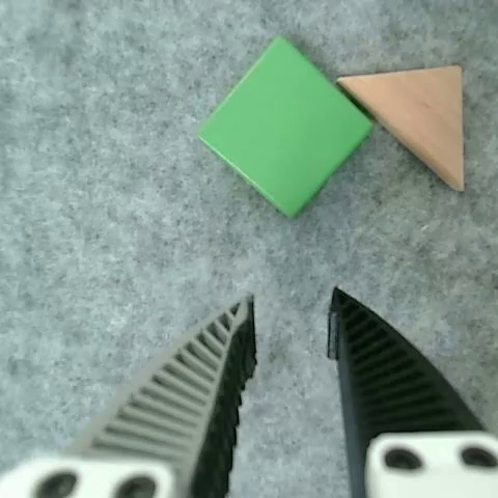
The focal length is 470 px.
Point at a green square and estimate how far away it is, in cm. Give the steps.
Location: (284, 129)
Opposite edges: (238, 85), (334, 170)
Apparent span = √((334 − 238)² + (170 − 85)²) = 128 px
True span ≈ 3.4 cm
Depth = focal length × true span ÷ apparent span = 470 × 3.4 ÷ 128 = 12.5 cm
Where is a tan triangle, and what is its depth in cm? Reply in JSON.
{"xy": [416, 104], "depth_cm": 13.0}
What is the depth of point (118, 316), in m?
0.14
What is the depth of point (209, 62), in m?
0.13
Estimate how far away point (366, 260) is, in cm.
14.6
